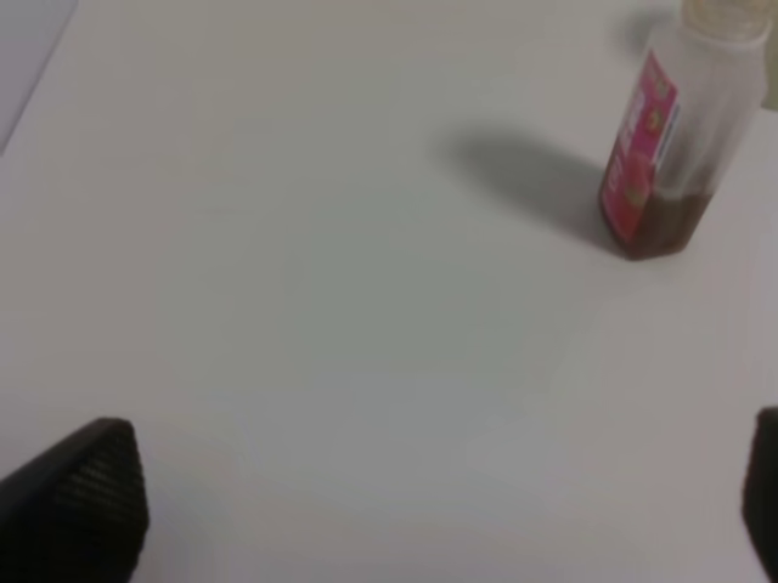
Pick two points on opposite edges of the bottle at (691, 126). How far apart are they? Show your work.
Physical span ≈ 5.6 cm
Opposite edges: (628, 105), (739, 143)
Span in pixels = √((739 − 628)² + (143 − 105)²) = 117 px
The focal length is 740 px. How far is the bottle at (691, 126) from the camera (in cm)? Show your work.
Depth = focal length × physical span / span in pixels = 740 × 5.6 / 117 = 35.4 cm
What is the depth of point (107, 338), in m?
0.368
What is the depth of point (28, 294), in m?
0.384
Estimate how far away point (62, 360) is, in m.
0.359
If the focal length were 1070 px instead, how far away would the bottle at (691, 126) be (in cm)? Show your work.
Depth = focal length × physical span / span in pixels = 1070 × 5.6 / 117 = 51.2 cm
